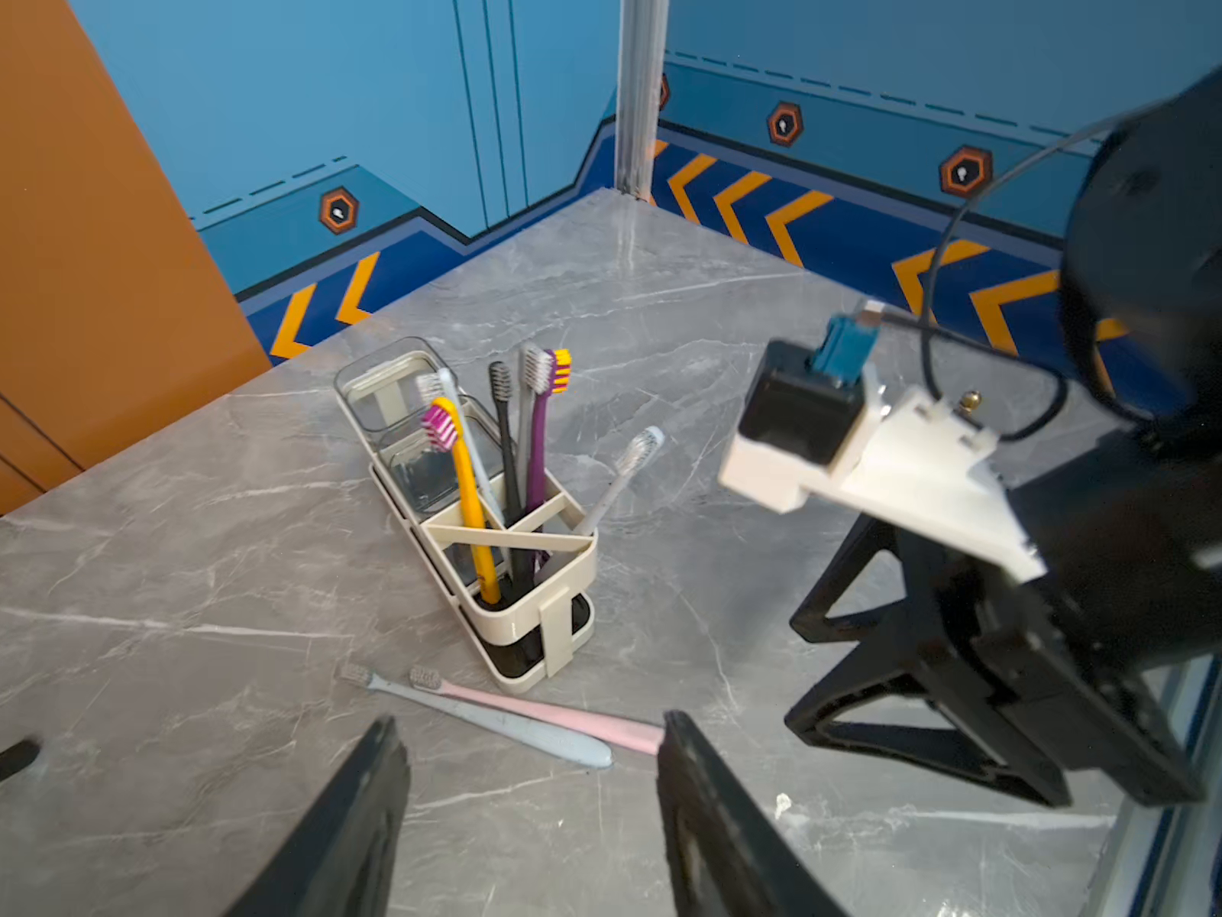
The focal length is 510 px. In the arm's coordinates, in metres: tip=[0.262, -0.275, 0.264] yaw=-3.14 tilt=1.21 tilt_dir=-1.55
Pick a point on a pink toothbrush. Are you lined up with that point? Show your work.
Pink toothbrush: at (561, 714)
Spot straight below the gripper: (559, 876)
Offset right in the image: about 0.004 m
Offset up in the image: about 0.076 m
Image right, in the arm's axes = (cos(yaw), sin(yaw)) = (cos(-3.14), sin(-3.14)) = (-1.000, -0.002)
Image up, in the arm's axes = (-sin(yaw), cos(yaw)) = (0.002, -1.000)
Move = offset right * image right + offset up * image up = 0.004 * (-1.000, -0.002) + 0.076 * (0.002, -1.000) = (-0.004, -0.076) m
Goal = tip + move = (0.262, -0.275) + (-0.004, -0.076) = (0.258, -0.351) m
Length of the move = sqrt((-0.004)^2 + (-0.076)^2) = 0.076 m
Lined up (within 0.02 m)? 0.076 >= 0.02, so no
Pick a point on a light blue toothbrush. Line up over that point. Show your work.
Light blue toothbrush: at (499, 722)
Spot straight below the gripper: (559, 876)
Offset right in the image: about -0.036 m
Offset up in the image: about 0.072 m
Image right, in the arm's axes = (cos(yaw), sin(yaw)) = (cos(-3.14), sin(-3.14)) = (-1.000, -0.002)
Image up, in the arm's axes = (-sin(yaw), cos(yaw)) = (0.002, -1.000)
Move = offset right * image right + offset up * image up = -0.036 * (-1.000, -0.002) + 0.072 * (0.002, -1.000) = (0.036, -0.072) m
Goal = tip + move = (0.262, -0.275) + (0.036, -0.072) = (0.298, -0.347) m
Length of the move = sqrt(0.036^2 + (-0.072)^2) = 0.080 m
Already lined up (within 0.02 m)? 0.080 >= 0.02, so no
